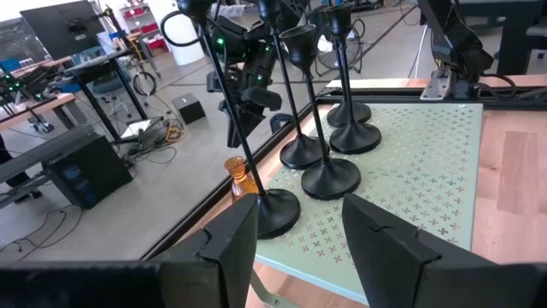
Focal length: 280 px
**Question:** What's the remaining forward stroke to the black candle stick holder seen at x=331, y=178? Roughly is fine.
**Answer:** ~7 inches.

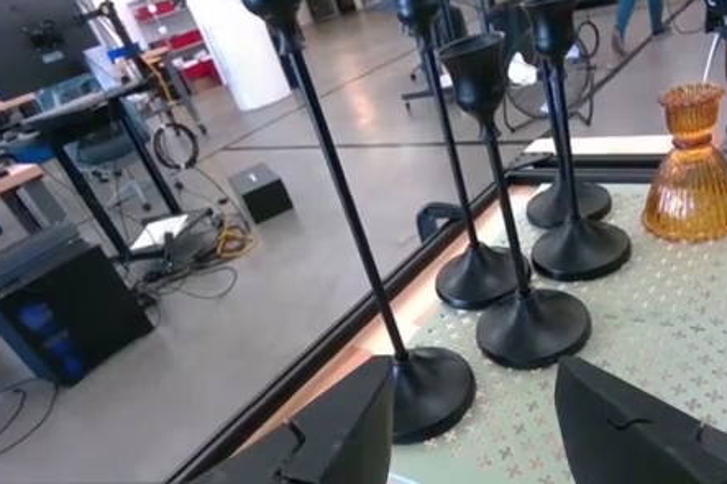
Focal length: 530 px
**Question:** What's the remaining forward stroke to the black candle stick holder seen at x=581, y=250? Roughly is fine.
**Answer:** ~10 inches.

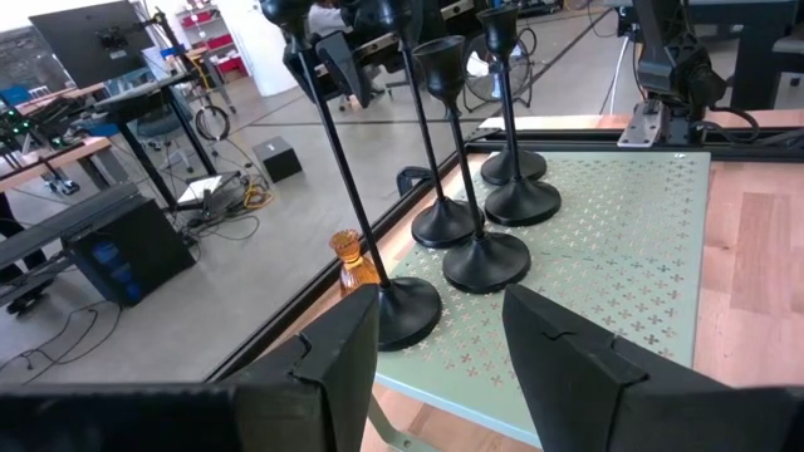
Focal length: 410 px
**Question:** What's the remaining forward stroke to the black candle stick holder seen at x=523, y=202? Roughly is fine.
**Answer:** ~10 inches.

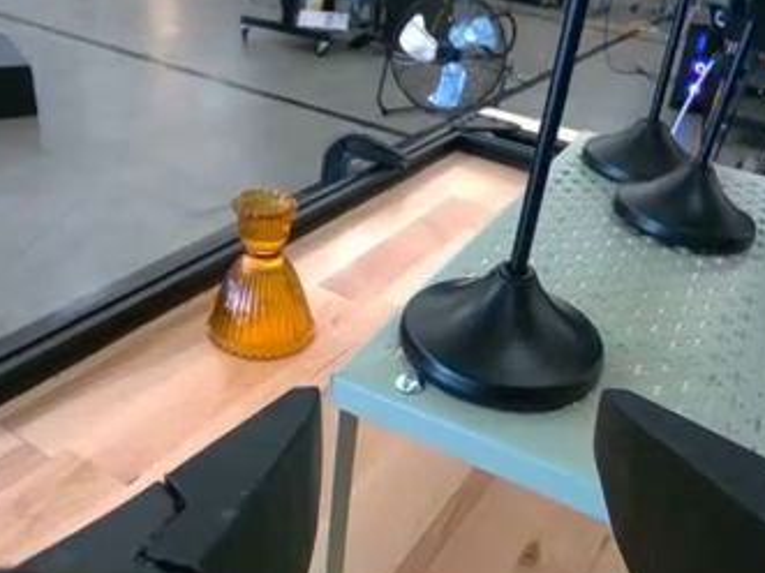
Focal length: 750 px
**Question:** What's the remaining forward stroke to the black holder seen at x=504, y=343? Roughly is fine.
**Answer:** ~5 inches.

